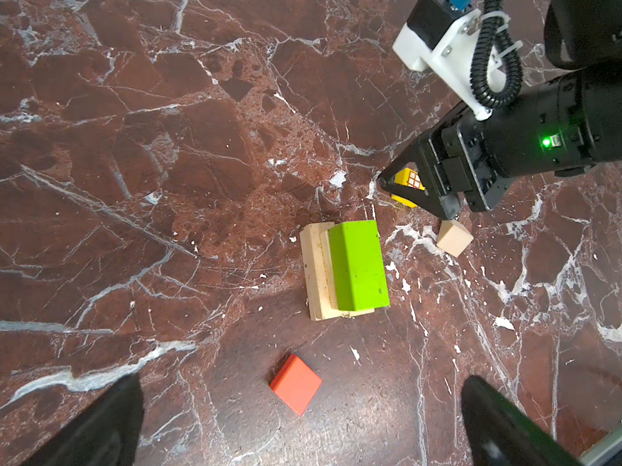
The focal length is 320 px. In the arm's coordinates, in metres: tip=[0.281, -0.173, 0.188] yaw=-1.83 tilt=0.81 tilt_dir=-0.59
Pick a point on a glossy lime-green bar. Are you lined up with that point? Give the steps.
Glossy lime-green bar: pixel (357, 266)
Spot straight below the gripper: (228, 347)
Offset right in the picture ≈ 0.080 m
Offset up in the picture ≈ 0.054 m
Picture right, in the arm's axes = (cos(yaw), sin(yaw)) = (cos(-1.83), sin(-1.83)) = (-0.256, -0.967)
Picture up, in the arm's axes = (-sin(yaw), cos(yaw)) = (0.967, -0.256)
Move = offset right × picture right + offset up × picture up = 0.080 × (-0.256, -0.967) + 0.054 × (0.967, -0.256) = (0.032, -0.091) m
New position = tip + move = (0.281, -0.173) + (0.032, -0.091) = (0.313, -0.264) m
Length of the move = √(0.032² + (-0.091)²) = 0.096 m
Lined up (within 0.02 m)? 0.096 ≥ 0.02, so no
